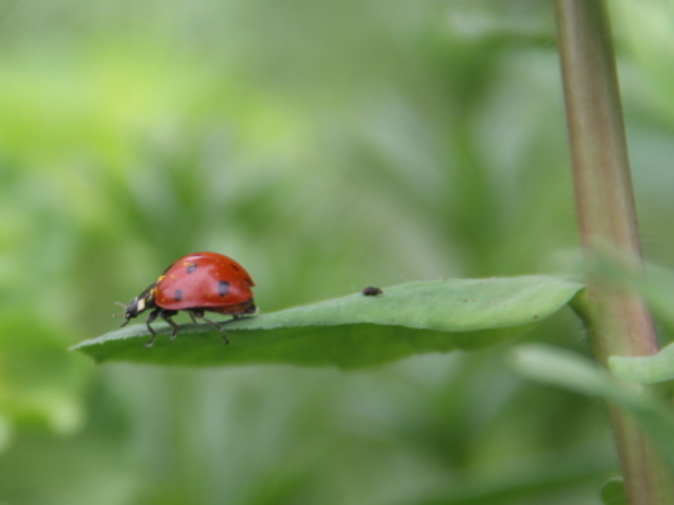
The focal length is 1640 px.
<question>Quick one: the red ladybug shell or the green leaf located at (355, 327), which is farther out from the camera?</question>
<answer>the red ladybug shell</answer>
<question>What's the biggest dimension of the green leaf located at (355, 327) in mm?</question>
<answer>25 mm</answer>
